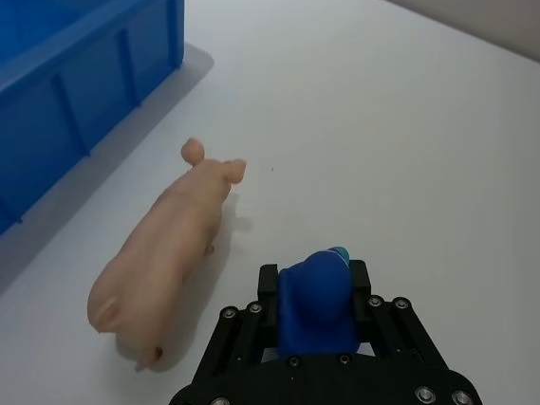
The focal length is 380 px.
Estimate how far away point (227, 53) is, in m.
0.293
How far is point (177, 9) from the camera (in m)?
0.228
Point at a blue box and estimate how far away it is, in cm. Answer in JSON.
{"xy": [91, 21], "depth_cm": 16.7}
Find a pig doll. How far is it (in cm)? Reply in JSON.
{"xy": [134, 296], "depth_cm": 12.3}
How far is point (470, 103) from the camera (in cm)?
32.9
